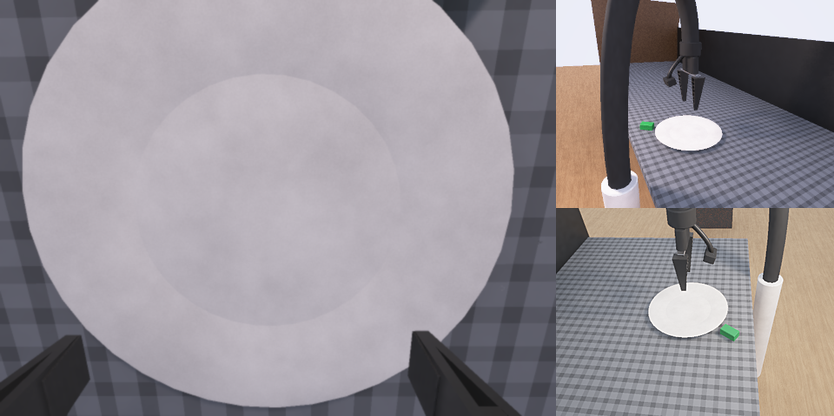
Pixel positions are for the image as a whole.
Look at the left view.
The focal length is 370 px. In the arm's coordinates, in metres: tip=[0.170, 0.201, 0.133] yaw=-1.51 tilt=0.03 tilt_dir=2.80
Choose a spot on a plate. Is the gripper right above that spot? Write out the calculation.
Plate: pixel (267, 188)
Going straight down, the gripper lands at: (266, 211)
Gap right in the picture ≈ 0.001 m
Gap up in the picture ≈ 0.014 m
Picture right, in the arm's axes = (cos(yaw), sin(yaw)) = (cos(-1.51), sin(-1.51)) = (0.061, -0.998)
Picture up, in the arm's axes = (-sin(yaw), cos(yaw)) = (0.998, 0.061)
Move = gap right × picture right + gap up × picture up = 0.001 × (0.061, -0.998) + 0.014 × (0.998, 0.061) = (0.014, 0.000) m
New position = tip + move = (0.170, 0.201) + (0.014, 0.000) = (0.184, 0.201) m
Distance to move = √(0.014² + 0.000²) = 0.014 m
Lined up (within 0.02 m)? 0.014 < 0.02, so yes
